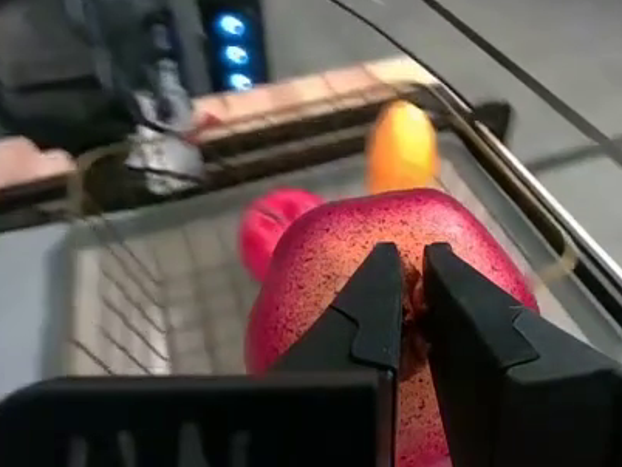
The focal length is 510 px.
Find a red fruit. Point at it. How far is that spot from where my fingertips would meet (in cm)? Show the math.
Where the fingertips would meet: at (422, 268), depth ≈ 10.9 cm
Red fruit: at (280, 206), depth ≈ 38.1 cm
Ahead = object depth - fingertip depth = 38.1 - 10.9 = 27.2 cm
Right of the fingertips ≈ -8.0 cm
Down from the fingertips ≈ -0.1 cm
Straight-line distance = √(ahead² + right² + down²) = √(27.2² + (-8.0)² + (-0.1)²) = 28.4 cm
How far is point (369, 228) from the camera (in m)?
0.116
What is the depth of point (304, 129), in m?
0.554
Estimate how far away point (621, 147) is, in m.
1.862
